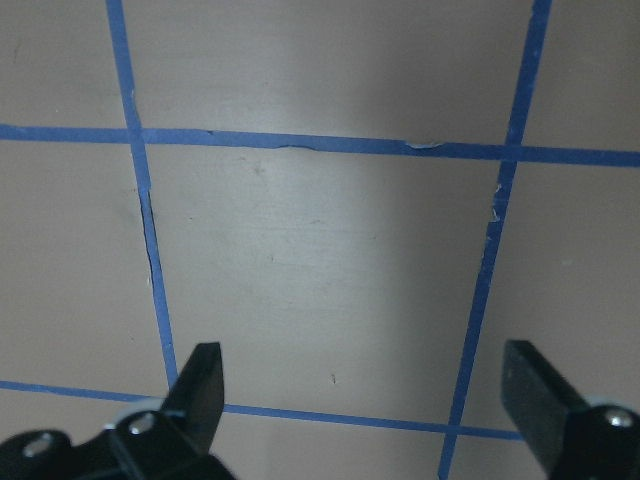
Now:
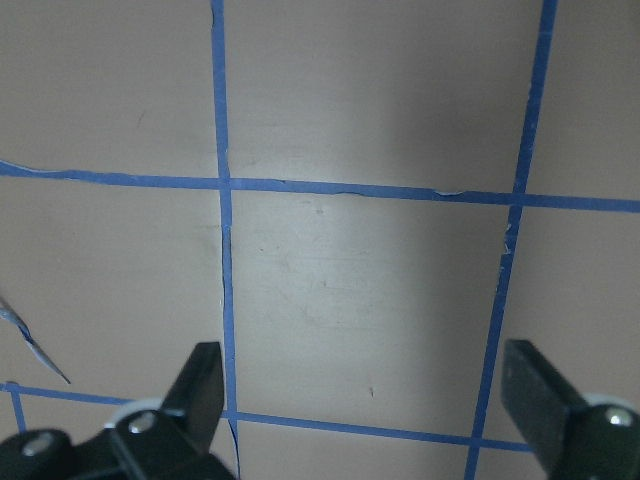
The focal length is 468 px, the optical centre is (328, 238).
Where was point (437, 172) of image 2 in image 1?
[408, 118]
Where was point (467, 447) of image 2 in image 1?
[443, 435]
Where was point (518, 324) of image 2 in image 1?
[507, 304]
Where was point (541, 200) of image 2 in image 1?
[541, 154]
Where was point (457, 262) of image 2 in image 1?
[433, 232]
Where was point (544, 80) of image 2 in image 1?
out of view
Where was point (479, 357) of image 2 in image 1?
[458, 340]
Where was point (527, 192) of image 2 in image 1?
[523, 144]
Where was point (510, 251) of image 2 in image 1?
[499, 218]
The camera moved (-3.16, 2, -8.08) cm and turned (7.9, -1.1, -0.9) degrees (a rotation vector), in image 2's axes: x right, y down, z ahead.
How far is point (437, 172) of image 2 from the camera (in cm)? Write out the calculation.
Match in image 1: (408, 118)
Lens distortion: small
Corrected for the turn = (408, 118) rotated by (-7.9, 1.1, 0.9) degrees = (417, 186)
Parallax in x = 417 − 437 = -20 px
Pixels from centre = 417 − 328 = 89 px
Depth = (focal length × move right − pixels from centre × move ahead) / parallax = (468 × (-3.16) − 89 × (-8.08)) / (-20) = (-1478.88 − (-719.12)) / (-20) = -759.76 / (-20) = 38.0 cm
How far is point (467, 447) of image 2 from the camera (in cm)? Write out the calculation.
Match in image 1: (443, 435)
Lens distortion: small
Corrected for the turn = (443, 435) rotated by (-7.9, 1.1, 0.9) degrees = (457, 520)
Parallax in y = 520 − 447 = 73 px
Pixels from centre = 520 − 238 = 282 px
Depth = (focal length × move down − pixels from centre × move ahead) / parallax = (468 × 2 − 282 × (-8.08)) / 73 = (936 − (-2278.56)) / 73 = 3214.56 / 73 = 44.0 cm
